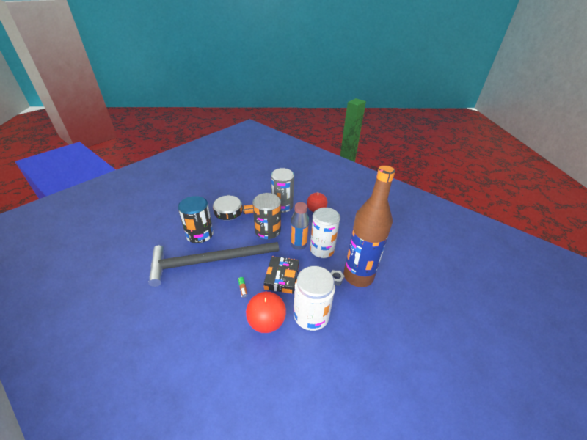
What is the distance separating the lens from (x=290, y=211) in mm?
933

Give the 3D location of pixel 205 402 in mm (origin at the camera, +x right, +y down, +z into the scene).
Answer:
(-152, 318, 525)

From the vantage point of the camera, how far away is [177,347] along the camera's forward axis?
59.7 cm

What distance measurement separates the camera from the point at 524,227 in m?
2.36

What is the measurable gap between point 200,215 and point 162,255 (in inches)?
5.42

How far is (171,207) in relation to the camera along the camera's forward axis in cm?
93.1

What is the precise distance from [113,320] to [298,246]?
1.471 ft

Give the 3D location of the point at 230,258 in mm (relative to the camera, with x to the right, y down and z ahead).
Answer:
(-159, 98, 768)

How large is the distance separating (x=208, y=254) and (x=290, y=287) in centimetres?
22.5

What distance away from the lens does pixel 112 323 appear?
0.63m

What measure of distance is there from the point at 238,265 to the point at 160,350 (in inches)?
9.90

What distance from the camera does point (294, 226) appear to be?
0.76m

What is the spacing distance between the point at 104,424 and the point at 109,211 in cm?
59.8

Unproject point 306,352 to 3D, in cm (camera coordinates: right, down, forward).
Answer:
(2.5, 26.2, 59.8)

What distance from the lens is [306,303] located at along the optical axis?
0.57m

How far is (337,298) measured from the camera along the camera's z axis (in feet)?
2.28

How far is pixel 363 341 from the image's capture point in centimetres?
61.9

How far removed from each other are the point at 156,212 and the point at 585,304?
44.64 inches

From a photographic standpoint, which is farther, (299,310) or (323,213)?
(323,213)
